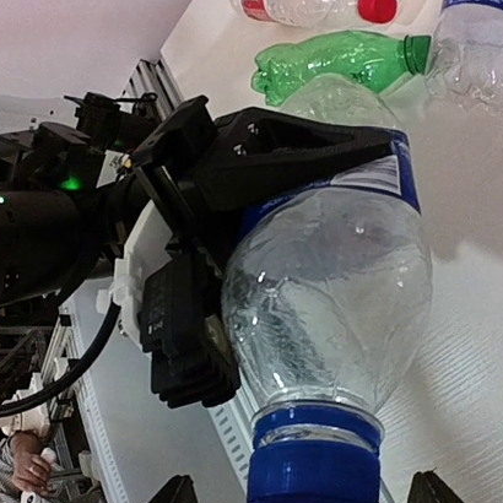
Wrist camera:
Q: Which side of the frame, right or left, is free of the green bottle at [373, 59]?
A: left
Q: If we cropped this photo down to only its left half, would the green bottle at [373, 59] still be in it?
A: no
Q: A list sorted from nearest to farthest from the camera puts the round blue cap at [311, 485] before the red cap at [371, 7]. Is that order wrong or correct?
A: correct
